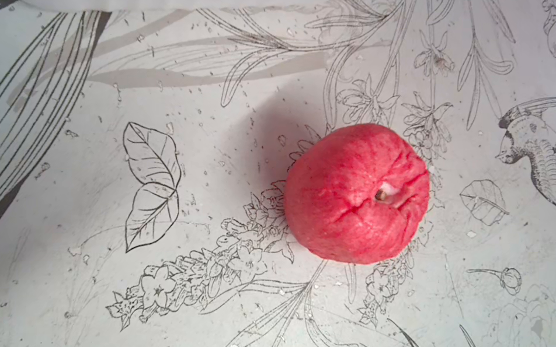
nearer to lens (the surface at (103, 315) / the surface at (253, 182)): The surface at (103, 315)
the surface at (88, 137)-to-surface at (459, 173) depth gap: 11.0 cm
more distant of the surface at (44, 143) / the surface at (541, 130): The surface at (541, 130)
